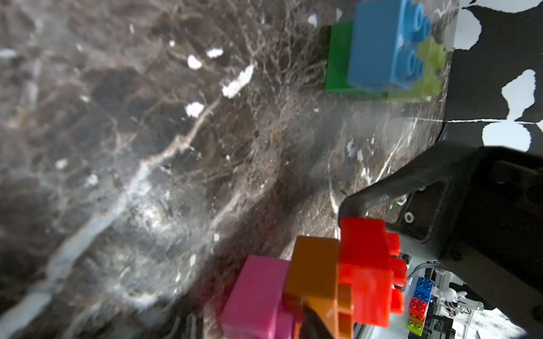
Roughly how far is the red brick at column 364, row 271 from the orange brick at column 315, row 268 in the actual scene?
about 0.018 m
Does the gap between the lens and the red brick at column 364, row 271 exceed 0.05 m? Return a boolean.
true
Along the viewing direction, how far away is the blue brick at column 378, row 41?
about 0.111 m
